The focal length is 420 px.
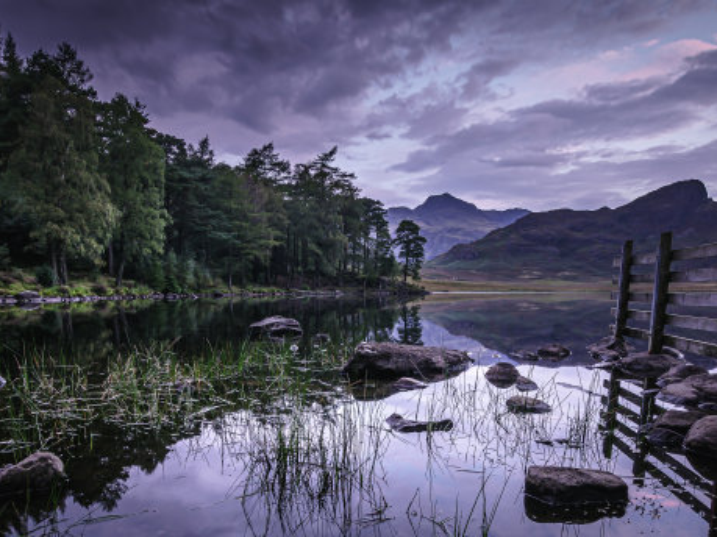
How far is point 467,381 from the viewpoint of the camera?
28.3 ft

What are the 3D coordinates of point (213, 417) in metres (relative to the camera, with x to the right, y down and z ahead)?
(-2.08, 2.16, 6.20)

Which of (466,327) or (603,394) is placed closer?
(603,394)

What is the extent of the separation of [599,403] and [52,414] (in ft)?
27.1

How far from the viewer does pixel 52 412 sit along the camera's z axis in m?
6.13

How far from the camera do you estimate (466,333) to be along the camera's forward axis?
1786 cm

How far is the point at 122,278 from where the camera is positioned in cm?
4644

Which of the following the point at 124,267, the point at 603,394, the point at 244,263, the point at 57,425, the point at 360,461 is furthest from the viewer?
the point at 244,263

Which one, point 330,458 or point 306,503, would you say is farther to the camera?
point 330,458

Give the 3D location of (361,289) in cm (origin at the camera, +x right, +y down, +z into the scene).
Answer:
(72, 354, 6996)

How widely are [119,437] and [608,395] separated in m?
7.64

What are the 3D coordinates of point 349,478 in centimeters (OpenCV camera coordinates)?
(-8, 212, 420)

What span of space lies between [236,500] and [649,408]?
6363 millimetres

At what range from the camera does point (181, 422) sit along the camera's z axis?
19.8 feet

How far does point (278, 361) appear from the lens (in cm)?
971

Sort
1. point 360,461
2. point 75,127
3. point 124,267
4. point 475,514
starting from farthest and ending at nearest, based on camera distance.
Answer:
1. point 124,267
2. point 75,127
3. point 360,461
4. point 475,514

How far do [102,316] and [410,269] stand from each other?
59.8m

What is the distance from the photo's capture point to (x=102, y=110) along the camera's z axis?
42.2 metres

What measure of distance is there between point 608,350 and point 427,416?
7861 millimetres

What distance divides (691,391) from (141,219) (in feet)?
152

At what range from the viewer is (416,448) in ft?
16.3

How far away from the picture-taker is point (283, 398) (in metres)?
6.95

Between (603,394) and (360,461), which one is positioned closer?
(360,461)
